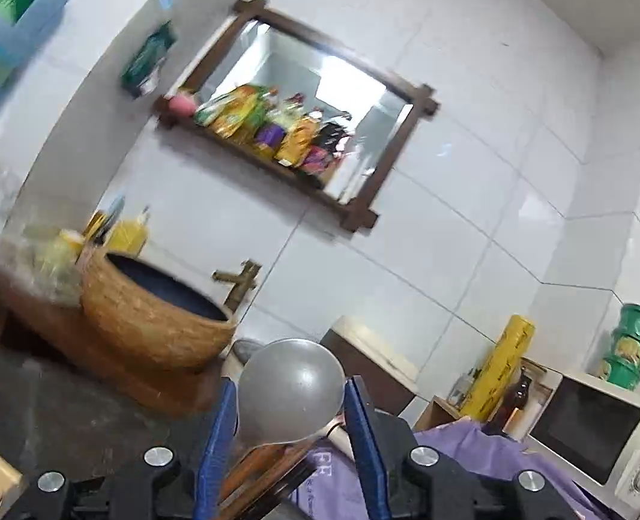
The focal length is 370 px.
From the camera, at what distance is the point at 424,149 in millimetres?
1185

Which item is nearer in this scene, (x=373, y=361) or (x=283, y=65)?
(x=373, y=361)

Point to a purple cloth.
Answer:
(498,473)

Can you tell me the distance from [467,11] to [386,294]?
1.257 meters

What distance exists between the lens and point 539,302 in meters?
1.206

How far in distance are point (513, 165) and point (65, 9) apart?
1536mm

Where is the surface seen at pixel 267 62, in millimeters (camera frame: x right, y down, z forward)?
(-164, -675, 1123)

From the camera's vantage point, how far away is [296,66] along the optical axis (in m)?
1.133

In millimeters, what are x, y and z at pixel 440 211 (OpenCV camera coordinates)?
(404, -165, 1191)

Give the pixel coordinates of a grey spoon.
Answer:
(288, 382)

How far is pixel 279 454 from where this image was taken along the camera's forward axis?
0.158 m

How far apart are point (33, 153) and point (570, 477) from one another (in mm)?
1437

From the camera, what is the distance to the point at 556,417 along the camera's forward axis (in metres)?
0.762

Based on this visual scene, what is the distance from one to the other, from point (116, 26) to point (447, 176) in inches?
42.98

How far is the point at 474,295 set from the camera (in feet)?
3.962

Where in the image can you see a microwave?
(606, 435)

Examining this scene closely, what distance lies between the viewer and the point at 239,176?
109.8cm

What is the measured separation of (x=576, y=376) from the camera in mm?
776

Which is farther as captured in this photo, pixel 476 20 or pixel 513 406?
pixel 476 20

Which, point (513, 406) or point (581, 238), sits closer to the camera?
point (513, 406)
